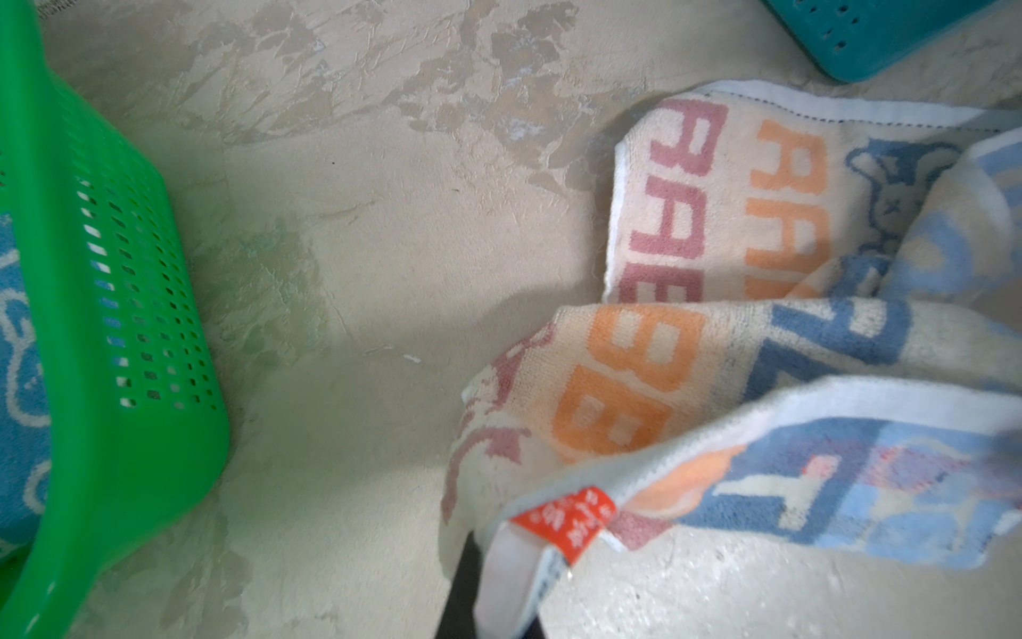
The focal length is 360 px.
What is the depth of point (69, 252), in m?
0.107
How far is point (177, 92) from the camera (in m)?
0.234
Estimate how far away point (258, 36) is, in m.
0.239
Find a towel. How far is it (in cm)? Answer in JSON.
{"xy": [753, 376], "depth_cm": 13.6}
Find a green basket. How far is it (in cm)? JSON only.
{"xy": [133, 391], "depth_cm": 12.8}
